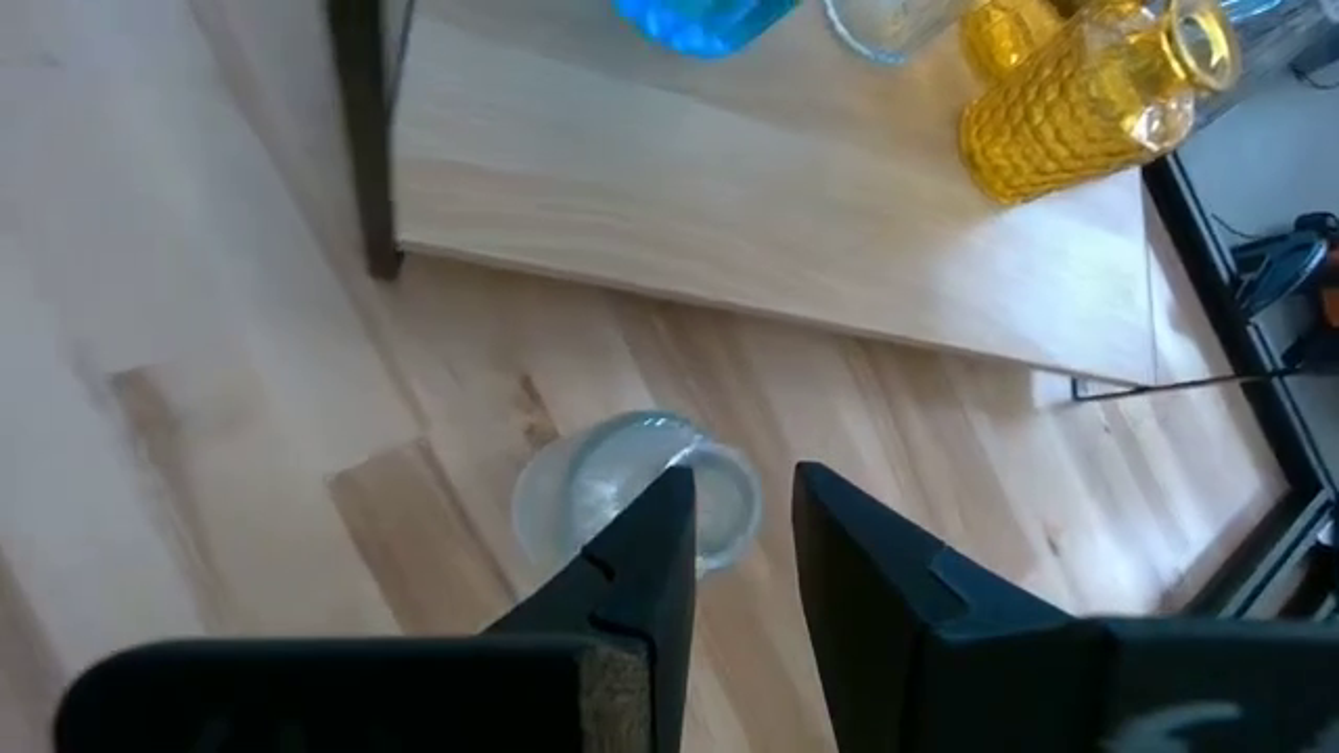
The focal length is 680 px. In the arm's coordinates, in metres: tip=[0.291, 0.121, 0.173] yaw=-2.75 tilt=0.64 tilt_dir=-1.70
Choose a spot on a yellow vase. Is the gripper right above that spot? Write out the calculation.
Yellow vase: pixel (1091, 107)
Where the gripper would land: (605, 497)
Offset right in the image ≈ 0.199 m
Offset up in the image ≈ 0.161 m
Image right, in the arm's axes = (cos(yaw), sin(yaw)) = (cos(-2.75), sin(-2.75)) = (-0.924, -0.382)
Image up, in the arm's axes = (-sin(yaw), cos(yaw)) = (0.382, -0.924)
Move = offset right × image right + offset up × image up = 0.199 × (-0.924, -0.382) + 0.161 × (0.382, -0.924) = (-0.122, -0.225) m
Goal = tip + move = (0.291, 0.121) + (-0.122, -0.225) = (0.169, -0.104) m
Length of the move = √((-0.122)² + (-0.225)²) = 0.256 m
Lined up (within 0.02 m)? 0.256 ≥ 0.02, so no
